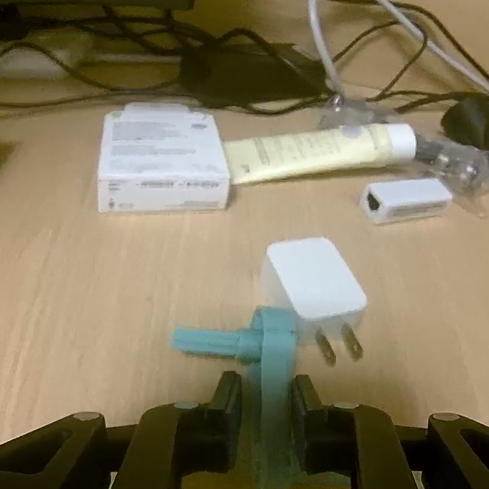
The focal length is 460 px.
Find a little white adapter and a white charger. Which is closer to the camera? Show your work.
Little white adapter: at (406, 199), depth ≈ 25.4 cm
White charger: at (315, 291), depth ≈ 18.4 cm
Comparison: 18.4 < 25.4
Closer to the camera: white charger
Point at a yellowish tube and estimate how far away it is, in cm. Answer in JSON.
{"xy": [318, 151], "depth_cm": 26.9}
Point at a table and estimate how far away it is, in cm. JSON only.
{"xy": [49, 300], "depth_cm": 18.3}
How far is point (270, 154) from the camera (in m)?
0.27
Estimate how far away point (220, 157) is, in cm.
23.7
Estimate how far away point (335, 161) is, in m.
0.27
